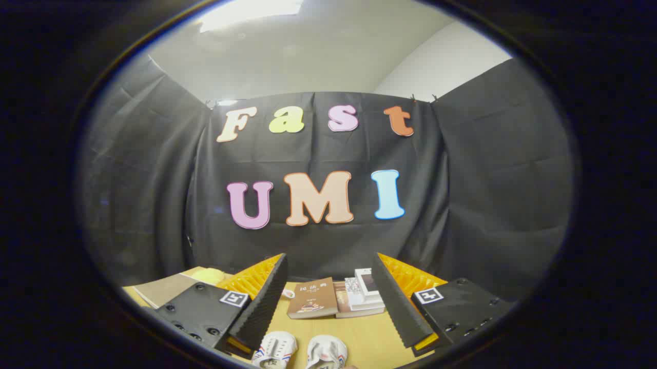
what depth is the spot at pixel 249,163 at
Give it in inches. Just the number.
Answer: 39.4
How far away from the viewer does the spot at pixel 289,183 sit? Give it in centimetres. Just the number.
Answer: 95.4
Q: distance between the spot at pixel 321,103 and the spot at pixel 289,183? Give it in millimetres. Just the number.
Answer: 706
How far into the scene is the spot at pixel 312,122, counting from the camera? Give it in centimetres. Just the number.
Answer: 103.2
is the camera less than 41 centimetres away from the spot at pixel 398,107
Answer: No
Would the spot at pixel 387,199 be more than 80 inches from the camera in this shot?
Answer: No
